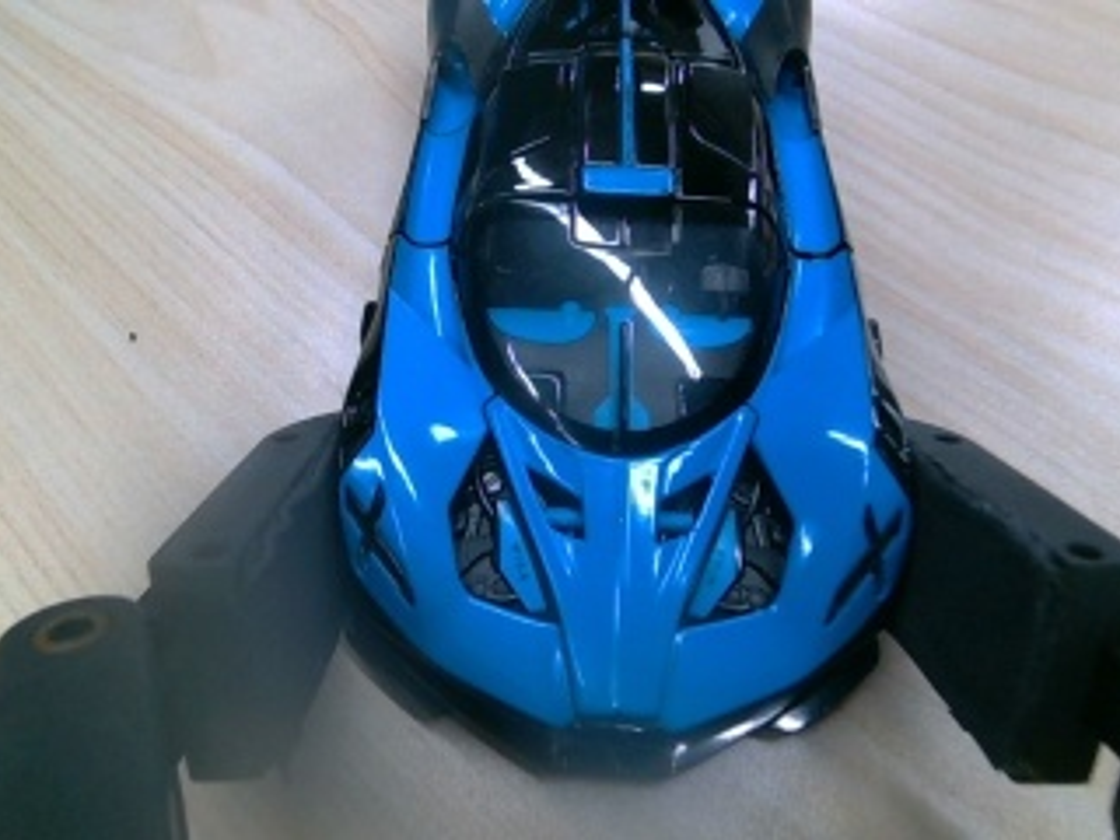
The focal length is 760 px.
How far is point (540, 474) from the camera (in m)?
0.087
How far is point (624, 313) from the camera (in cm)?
8.1
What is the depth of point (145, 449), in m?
0.115
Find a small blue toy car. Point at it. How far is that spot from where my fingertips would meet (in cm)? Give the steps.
Where the fingertips would meet: at (601, 463), depth: about 11.2 cm
Small blue toy car: at (628, 519), depth: about 8.5 cm
Forward = object depth - fingertip depth = 8.5 - 11.2 = -2.7 cm
Right of the fingertips: about 0.1 cm
Down from the fingertips: about 0.5 cm
Total distance = sqrt(forward^2 + right^2 + down^2) = sqrt((-2.7)^2 + 0.1^2 + 0.5^2) = 2.7 cm
